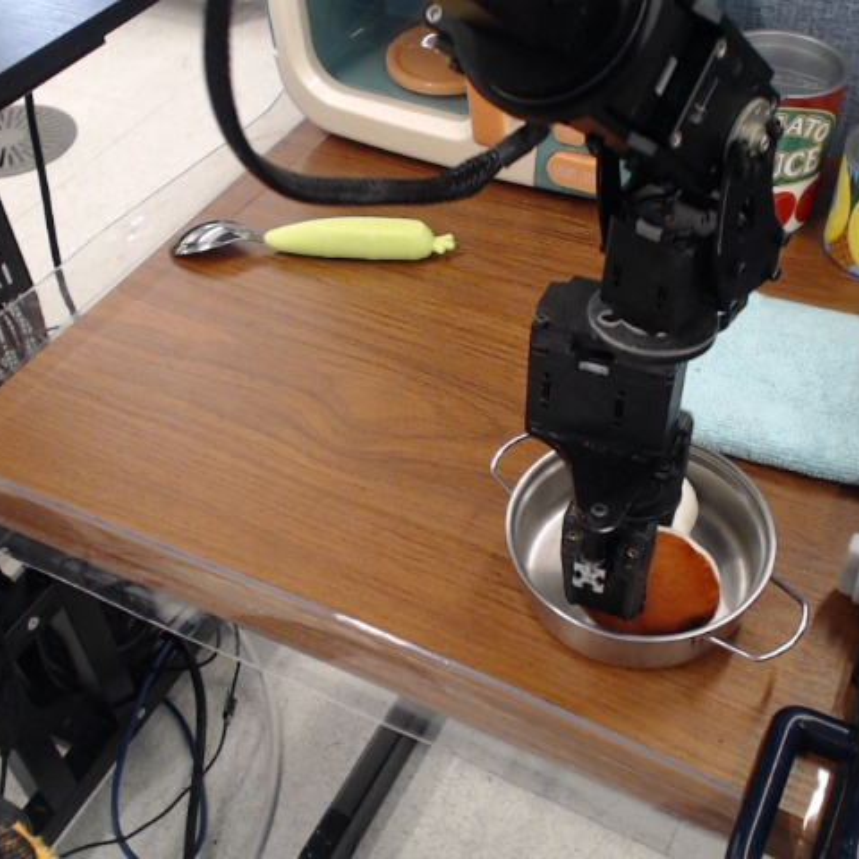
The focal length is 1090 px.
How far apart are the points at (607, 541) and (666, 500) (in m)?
0.067
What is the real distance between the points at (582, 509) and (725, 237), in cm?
9.1
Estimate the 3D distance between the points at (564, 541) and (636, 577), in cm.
2.6
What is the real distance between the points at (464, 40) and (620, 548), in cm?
17.4
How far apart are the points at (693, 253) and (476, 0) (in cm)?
12.8
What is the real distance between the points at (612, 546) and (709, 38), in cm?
15.7
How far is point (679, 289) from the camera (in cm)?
30.8
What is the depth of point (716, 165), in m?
0.277
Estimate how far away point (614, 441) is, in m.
0.348
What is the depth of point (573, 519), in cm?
34.6
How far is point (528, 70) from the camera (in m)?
0.217
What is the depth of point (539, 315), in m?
0.337
